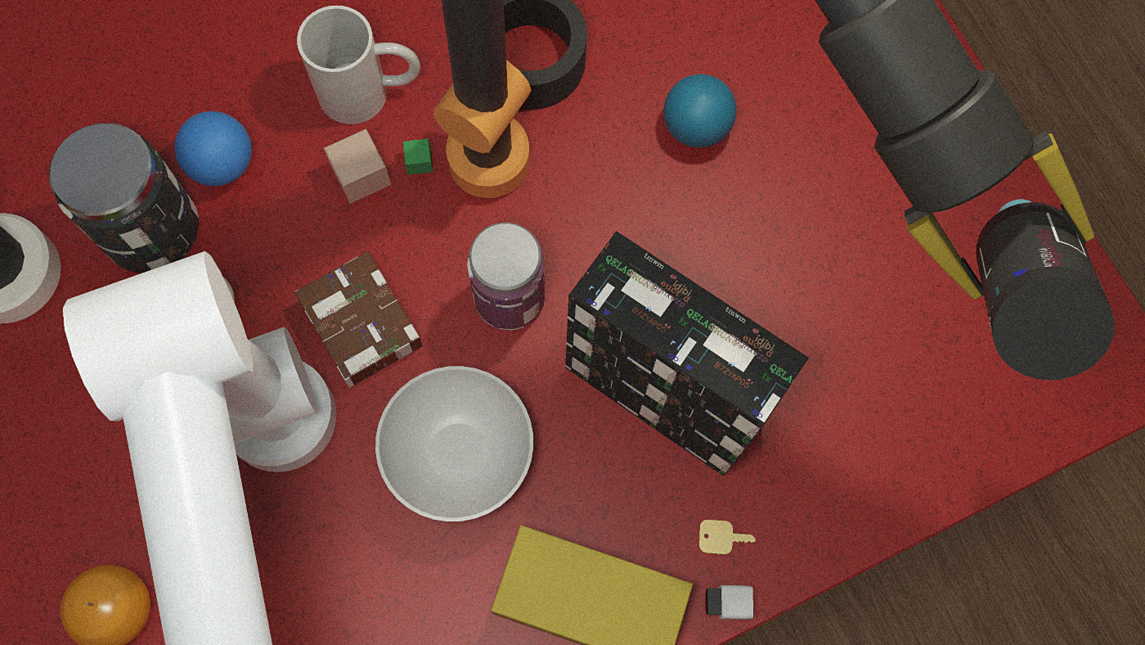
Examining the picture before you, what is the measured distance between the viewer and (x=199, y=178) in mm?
1071

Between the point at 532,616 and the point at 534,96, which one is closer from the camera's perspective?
the point at 532,616

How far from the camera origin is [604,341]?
916 mm

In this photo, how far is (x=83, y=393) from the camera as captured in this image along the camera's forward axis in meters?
1.05

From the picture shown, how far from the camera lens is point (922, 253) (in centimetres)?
110.3

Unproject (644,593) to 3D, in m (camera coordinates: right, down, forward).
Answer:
(0.057, 0.217, 0.968)

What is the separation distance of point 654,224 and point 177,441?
1.847 feet

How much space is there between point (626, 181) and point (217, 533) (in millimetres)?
581

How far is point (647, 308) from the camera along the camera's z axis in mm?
869

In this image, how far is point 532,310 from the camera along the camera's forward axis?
3.421 ft

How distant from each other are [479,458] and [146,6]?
0.55m

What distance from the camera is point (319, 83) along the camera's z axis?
1.07 meters

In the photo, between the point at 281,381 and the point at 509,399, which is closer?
the point at 281,381

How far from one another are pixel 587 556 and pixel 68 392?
0.47 metres

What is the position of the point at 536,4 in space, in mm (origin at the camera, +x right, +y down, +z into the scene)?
(-33, -297, 1131)

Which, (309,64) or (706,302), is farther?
(309,64)

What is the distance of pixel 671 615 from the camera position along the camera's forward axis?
0.96m
